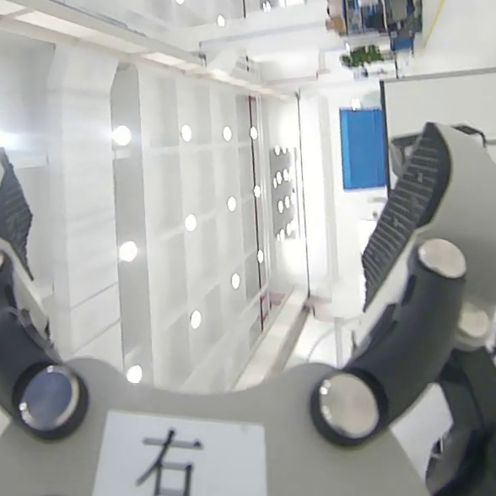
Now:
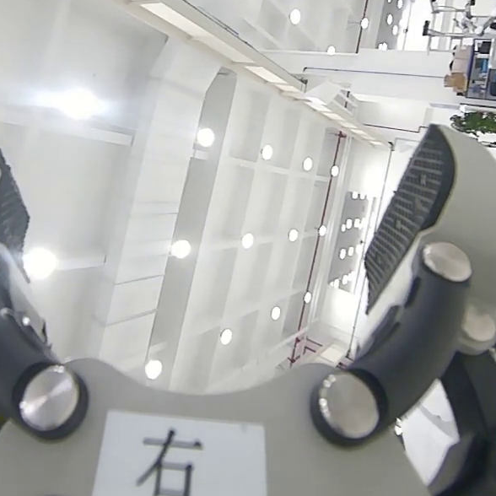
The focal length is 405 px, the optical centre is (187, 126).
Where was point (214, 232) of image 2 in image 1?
[156, 225]
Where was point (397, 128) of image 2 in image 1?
[298, 78]
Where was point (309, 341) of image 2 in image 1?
[272, 295]
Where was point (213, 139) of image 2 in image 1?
[130, 135]
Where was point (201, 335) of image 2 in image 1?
[171, 326]
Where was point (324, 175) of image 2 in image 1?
[245, 140]
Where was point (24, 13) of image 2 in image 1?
out of view
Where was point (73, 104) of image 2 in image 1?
out of view
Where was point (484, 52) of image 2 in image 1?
out of view
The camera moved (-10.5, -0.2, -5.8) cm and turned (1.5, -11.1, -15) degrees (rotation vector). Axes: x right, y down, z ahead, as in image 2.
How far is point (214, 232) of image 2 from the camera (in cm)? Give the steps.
Match in image 1: (156, 225)
Lens distortion: small
Without the rotation = (156, 225) rotated by (-1.5, 11.1, 15) degrees = (208, 235)
Shift in x = 208 − 214 = -6 px, too small to triangulate
Depth by eye ≈ 511.9 cm
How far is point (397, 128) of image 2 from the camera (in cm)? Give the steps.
Match in image 1: (298, 78)
Lens distortion: small
Without the rotation = (298, 78) rotated by (-1.5, 11.1, 15) degrees = (395, 129)
Shift in x = 395 − 397 = -2 px, too small to triangulate
Depth by eye ≈ 659.1 cm
